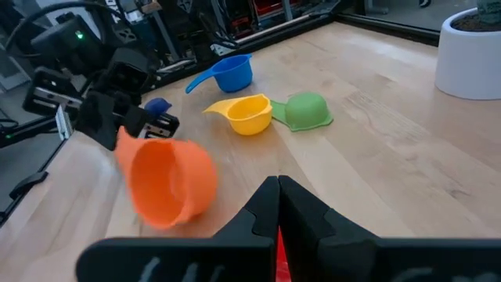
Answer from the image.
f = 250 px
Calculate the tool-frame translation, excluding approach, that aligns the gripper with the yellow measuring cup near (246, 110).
2 cm left; 3 cm down
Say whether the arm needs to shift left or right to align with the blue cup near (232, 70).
left
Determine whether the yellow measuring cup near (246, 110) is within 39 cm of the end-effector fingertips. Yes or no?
yes
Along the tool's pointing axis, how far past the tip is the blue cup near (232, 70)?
approximately 40 cm
